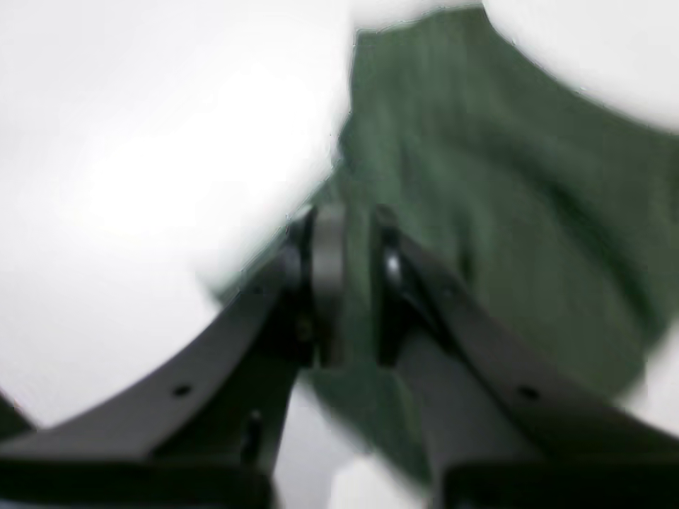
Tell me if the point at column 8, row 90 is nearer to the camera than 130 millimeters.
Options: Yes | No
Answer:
No
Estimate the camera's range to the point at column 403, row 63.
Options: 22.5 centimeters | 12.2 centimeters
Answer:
22.5 centimeters
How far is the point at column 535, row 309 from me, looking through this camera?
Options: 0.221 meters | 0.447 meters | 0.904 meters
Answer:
0.221 meters
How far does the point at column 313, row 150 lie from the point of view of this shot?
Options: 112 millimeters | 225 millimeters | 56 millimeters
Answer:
225 millimeters
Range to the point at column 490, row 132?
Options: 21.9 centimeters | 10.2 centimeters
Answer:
21.9 centimeters
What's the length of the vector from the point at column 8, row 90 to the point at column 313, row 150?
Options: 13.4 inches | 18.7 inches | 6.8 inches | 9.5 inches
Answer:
6.8 inches
